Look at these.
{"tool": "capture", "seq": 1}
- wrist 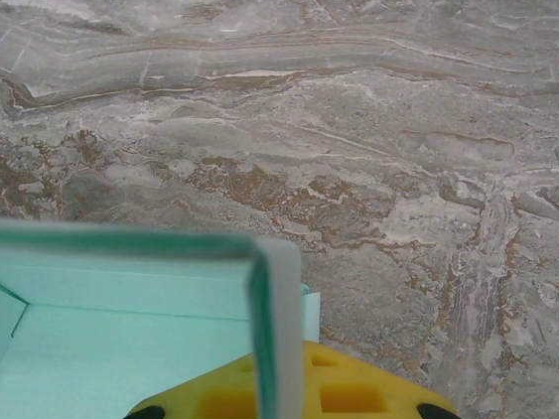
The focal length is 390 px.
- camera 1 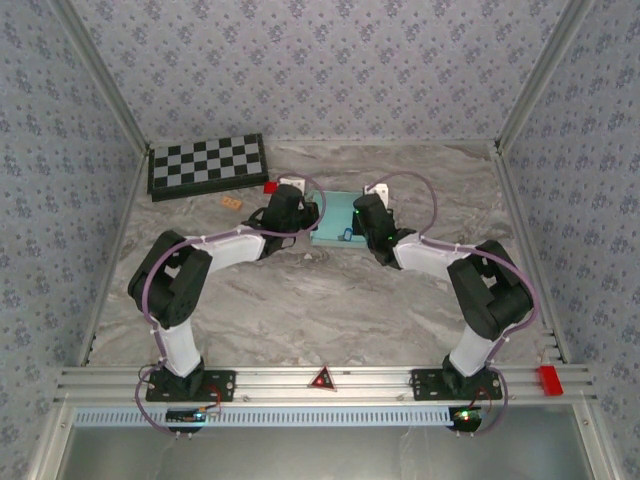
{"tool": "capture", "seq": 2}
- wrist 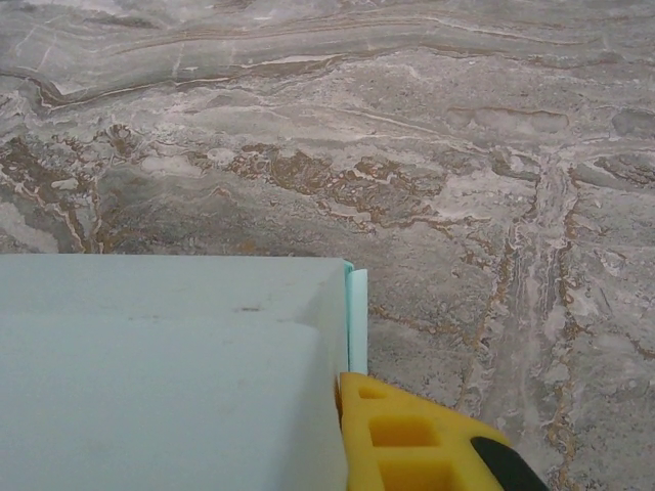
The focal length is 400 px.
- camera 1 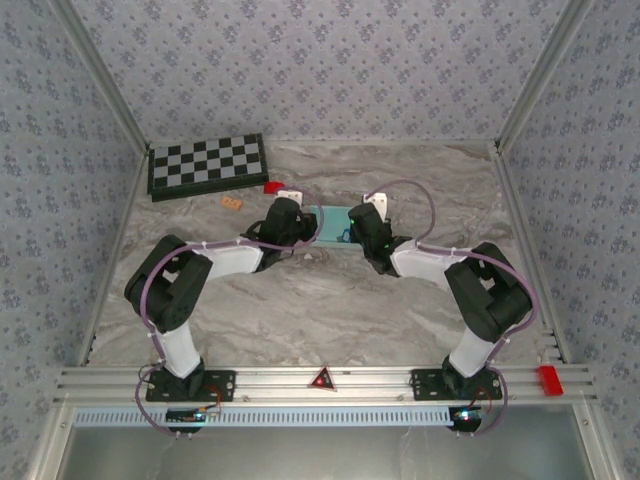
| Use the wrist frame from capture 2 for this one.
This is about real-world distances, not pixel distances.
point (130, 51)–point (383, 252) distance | 24.6 centimetres |
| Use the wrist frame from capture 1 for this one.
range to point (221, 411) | 7.2 centimetres |
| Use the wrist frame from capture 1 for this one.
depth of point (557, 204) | 21.3 centimetres |
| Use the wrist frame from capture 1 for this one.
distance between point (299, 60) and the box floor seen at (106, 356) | 23.0 centimetres |
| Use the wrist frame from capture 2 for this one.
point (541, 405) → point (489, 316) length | 4.0 centimetres |
